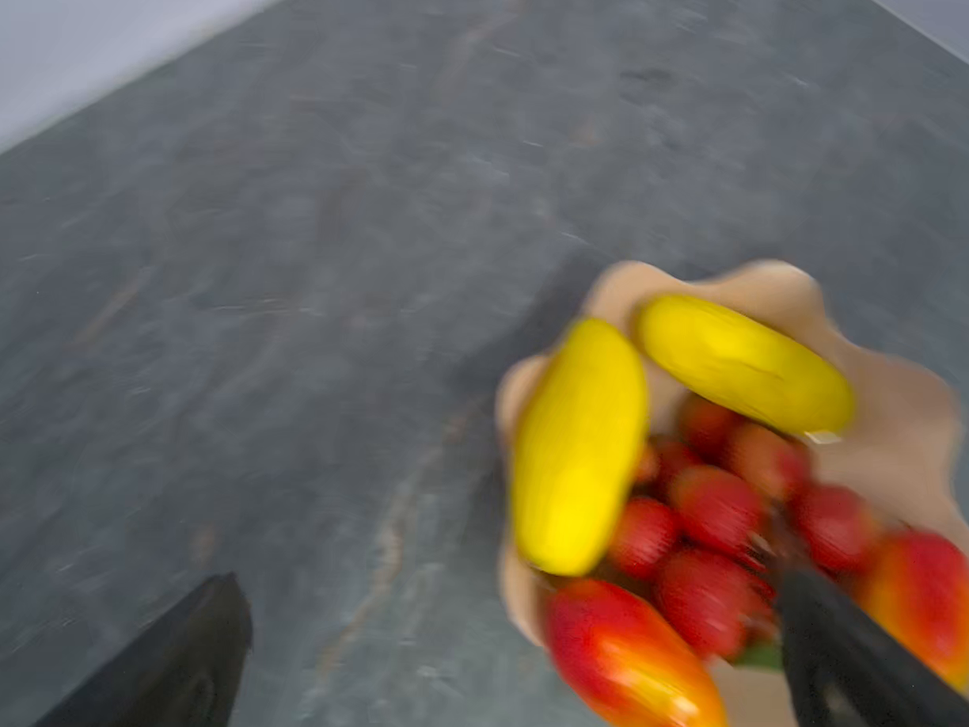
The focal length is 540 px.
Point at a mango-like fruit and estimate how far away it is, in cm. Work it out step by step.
Pixel: (632, 668)
Opposite edges: (597, 714), (680, 637)
Size in pixels = √((680 − 597)² + (714 − 637)²) = 113 px
True size ≈ 4.5 cm
Distance from the camera = focal length × true size / size in pixels = 540 × 4.5 / 113 = 21.5 cm
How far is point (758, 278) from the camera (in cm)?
32.0
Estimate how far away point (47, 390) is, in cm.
36.0
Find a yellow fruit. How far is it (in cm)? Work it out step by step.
Pixel: (579, 437)
Opposite edges: (537, 567), (614, 328)
Size in pixels = √((614 − 537)² + (567 − 328)²) = 251 px
True size ≈ 11.9 cm
Distance from the camera = focal length × true size / size in pixels = 540 × 11.9 / 251 = 25.6 cm
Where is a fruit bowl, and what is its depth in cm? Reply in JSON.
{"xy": [891, 457], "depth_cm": 30.1}
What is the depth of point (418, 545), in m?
0.32
